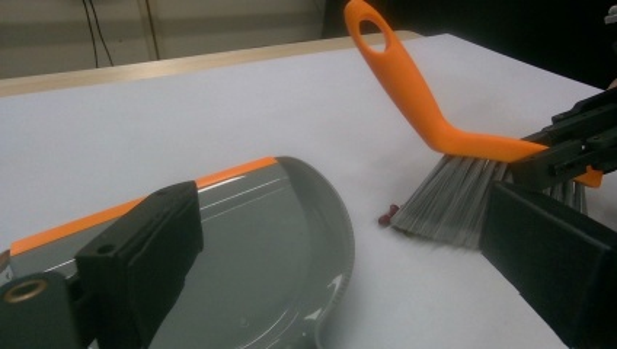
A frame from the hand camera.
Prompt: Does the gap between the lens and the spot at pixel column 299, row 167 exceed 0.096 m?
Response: yes

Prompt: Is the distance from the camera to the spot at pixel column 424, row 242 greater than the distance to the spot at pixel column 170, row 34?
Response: no

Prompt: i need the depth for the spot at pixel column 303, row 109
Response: It's about 0.343 m away.

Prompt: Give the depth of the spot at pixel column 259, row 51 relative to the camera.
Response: Approximately 0.518 m.

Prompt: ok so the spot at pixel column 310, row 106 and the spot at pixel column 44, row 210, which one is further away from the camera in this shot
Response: I think the spot at pixel column 310, row 106.

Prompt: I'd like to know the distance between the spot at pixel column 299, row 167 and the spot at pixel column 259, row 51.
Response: Around 0.351 m, point to point.

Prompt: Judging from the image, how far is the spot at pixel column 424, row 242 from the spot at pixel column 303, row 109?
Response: Around 0.191 m.

